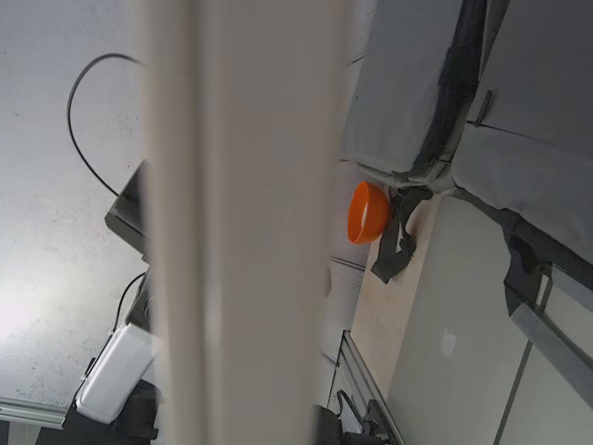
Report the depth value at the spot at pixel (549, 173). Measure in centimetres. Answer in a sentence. The spot at pixel (549, 173) sits 32.6cm from the camera.
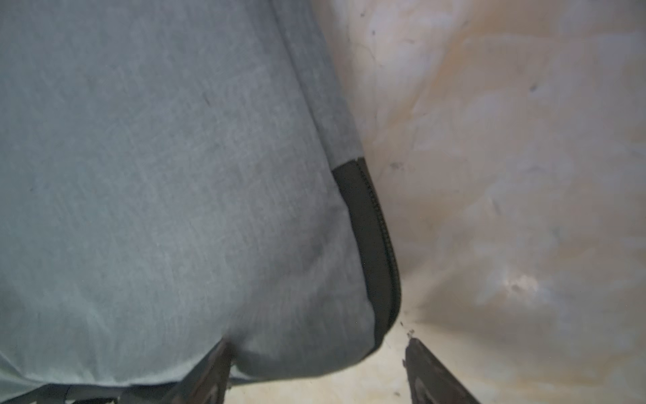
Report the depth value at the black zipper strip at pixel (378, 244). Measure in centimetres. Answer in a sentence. The black zipper strip at pixel (378, 244) sits 9.9cm from the camera.
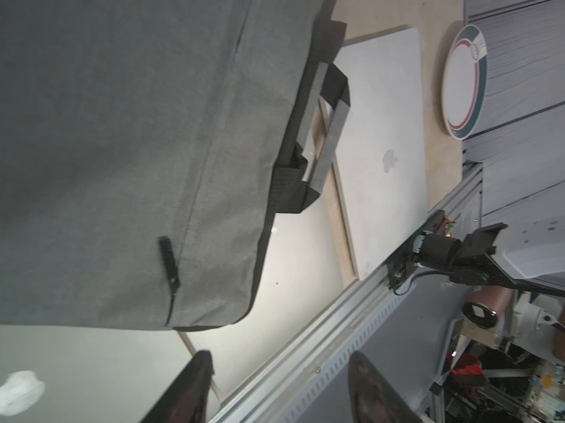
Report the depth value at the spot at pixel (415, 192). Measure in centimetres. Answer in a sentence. The spot at pixel (415, 192) sits 45.9cm from the camera.
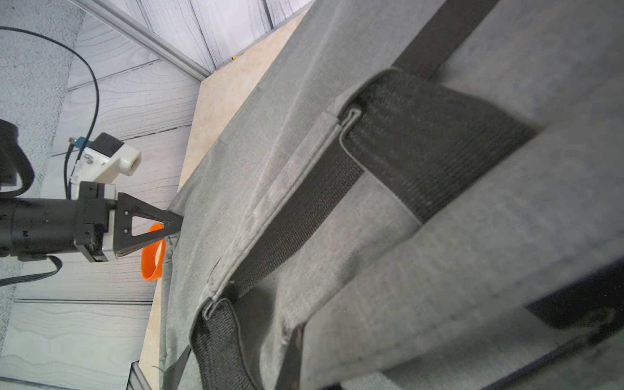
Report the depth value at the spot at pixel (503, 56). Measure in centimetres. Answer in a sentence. The spot at pixel (503, 56) sits 7.0cm from the camera.
